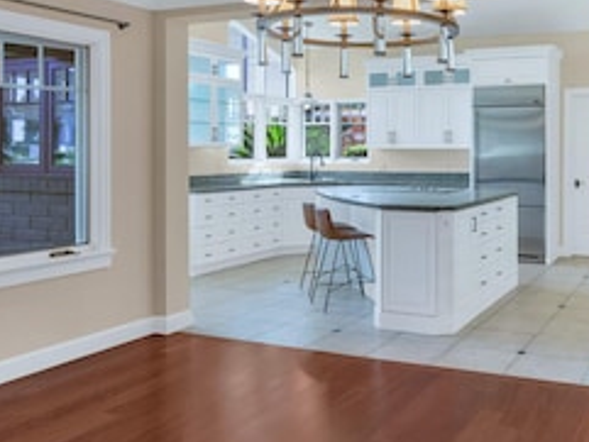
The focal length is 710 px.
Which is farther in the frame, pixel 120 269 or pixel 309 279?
pixel 309 279

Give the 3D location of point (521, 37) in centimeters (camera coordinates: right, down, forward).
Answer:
(279, -224, 836)

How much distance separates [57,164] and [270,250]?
4496 mm

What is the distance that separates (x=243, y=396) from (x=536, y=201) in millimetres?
5159

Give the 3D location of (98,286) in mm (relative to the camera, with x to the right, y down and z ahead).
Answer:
(-1259, 444, 5076)

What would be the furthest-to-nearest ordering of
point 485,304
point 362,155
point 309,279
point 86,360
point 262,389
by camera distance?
point 362,155 > point 309,279 > point 485,304 > point 86,360 > point 262,389

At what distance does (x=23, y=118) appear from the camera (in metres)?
4.67

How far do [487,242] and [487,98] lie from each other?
9.96 ft

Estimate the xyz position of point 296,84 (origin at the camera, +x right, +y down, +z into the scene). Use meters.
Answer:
(0.10, -1.90, 10.04)

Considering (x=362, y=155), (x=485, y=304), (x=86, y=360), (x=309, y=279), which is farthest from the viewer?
(x=362, y=155)

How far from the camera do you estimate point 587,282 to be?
6.68 metres

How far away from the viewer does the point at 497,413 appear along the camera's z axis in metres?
3.51

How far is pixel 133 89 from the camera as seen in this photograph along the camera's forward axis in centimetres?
524

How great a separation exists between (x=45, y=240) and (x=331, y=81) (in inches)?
232

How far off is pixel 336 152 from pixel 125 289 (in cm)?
523

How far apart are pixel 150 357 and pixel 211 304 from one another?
5.38 feet

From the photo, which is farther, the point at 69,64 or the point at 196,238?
the point at 196,238

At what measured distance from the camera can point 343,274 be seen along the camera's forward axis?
7554 millimetres

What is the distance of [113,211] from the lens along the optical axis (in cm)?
513

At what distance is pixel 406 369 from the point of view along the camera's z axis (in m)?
4.33

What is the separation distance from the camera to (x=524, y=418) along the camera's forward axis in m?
3.42

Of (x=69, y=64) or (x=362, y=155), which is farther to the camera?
(x=362, y=155)

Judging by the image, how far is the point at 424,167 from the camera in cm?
910
